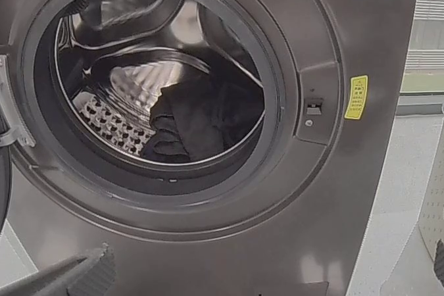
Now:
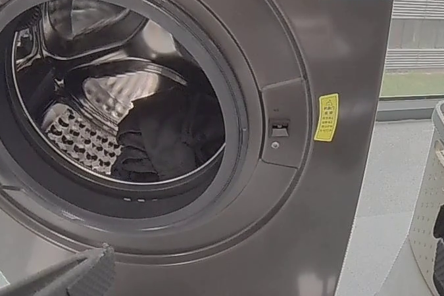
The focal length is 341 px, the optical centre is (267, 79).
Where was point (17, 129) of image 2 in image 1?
[57, 111]
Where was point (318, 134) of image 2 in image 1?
[348, 112]
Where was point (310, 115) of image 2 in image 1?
[342, 95]
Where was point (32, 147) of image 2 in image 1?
[71, 129]
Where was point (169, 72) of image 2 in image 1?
[195, 61]
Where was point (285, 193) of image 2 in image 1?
[315, 168]
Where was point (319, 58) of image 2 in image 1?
[352, 43]
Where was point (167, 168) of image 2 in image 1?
[197, 150]
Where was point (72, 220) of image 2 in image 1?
[108, 199]
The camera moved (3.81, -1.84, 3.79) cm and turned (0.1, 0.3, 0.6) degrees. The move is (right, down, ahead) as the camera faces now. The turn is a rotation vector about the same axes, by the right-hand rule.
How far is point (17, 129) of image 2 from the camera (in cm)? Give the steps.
Same point in image 1: (57, 111)
Lens distortion: too large to triangulate
Depth ~ 38.6 cm
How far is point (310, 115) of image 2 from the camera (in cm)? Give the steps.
Same point in image 1: (342, 95)
Lens distortion: small
Corrected for the turn = (342, 95) rotated by (-0.1, -0.3, -0.6) degrees = (340, 95)
Disparity in x = 340 - 310 = 30 px
Pixels from centre = 340 - 267 = 73 px
Depth = (focal length * move right - pixels from centre * move ahead) / disparity = (341 * 3.81 - 73 * 3.79) / 30 = (1299.21 - 276.67) / 30 = 1022.54 / 30 = 34.1 cm
